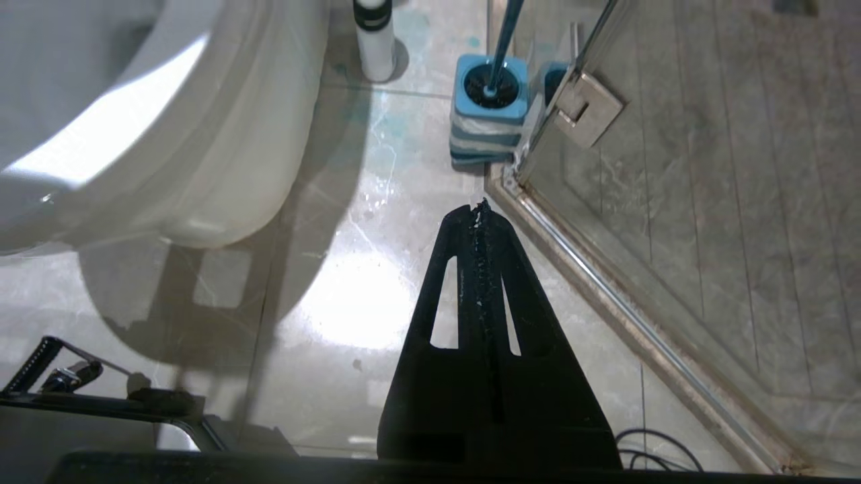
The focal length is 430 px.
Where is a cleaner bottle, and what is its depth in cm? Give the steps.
Position in the image: (374, 40)
Edges: (358, 42), (394, 39)
Size in pixels = sqrt((394 - 358)^2 + (42 - 39)^2) = 36 px
Physical size ≈ 5.9 cm
Distance from the camera = focal length * physical size / size in pixels = 430 * 5.9 / 36 = 70.5 cm
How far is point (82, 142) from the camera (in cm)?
29.2
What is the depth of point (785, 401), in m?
0.558
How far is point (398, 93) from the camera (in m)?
0.795
